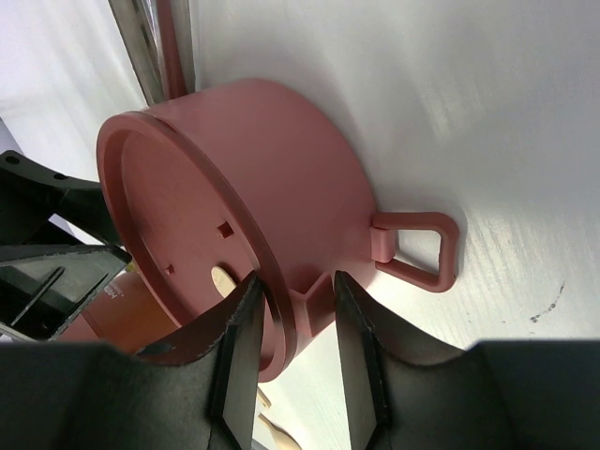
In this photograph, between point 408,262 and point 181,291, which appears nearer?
point 408,262

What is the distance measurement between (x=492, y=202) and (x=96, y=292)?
0.697ft

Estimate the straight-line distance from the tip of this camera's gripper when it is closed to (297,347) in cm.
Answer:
2.9

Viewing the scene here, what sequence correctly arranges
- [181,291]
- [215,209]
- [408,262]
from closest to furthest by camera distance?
[215,209] < [408,262] < [181,291]

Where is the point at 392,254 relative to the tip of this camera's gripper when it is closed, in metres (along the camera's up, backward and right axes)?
(0.007, -0.023, 0.043)

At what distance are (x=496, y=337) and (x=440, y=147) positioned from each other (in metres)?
0.088

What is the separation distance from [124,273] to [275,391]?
0.854ft

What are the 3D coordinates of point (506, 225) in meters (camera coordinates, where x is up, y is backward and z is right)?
(0.001, -0.133, 0.074)

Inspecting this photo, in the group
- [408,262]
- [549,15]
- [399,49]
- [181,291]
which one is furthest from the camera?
[181,291]

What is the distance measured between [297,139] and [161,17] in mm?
116

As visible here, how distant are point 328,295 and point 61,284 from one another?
167 millimetres

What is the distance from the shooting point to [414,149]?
14.4 cm

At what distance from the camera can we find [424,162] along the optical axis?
144mm

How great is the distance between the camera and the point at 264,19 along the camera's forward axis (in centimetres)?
16.3

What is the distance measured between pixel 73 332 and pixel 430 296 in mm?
426

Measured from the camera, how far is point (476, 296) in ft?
0.516

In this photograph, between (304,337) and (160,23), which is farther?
(160,23)

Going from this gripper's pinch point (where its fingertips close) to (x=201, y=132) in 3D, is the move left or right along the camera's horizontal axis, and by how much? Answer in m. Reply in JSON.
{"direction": "left", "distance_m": 0.035}

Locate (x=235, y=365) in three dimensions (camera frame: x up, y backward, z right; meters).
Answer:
(-0.030, -0.081, -0.015)

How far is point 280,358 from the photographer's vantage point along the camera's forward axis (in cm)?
14.9

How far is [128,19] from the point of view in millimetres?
212

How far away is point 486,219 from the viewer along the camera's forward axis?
0.138m

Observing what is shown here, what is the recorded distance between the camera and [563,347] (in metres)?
0.034

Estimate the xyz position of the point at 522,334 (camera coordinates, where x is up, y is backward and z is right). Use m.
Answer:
(-0.043, -0.150, 0.090)

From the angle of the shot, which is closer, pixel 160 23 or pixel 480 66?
pixel 480 66

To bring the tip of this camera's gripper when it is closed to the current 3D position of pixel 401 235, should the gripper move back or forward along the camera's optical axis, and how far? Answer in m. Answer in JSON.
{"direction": "forward", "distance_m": 0.021}

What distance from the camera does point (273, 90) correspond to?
0.164 m
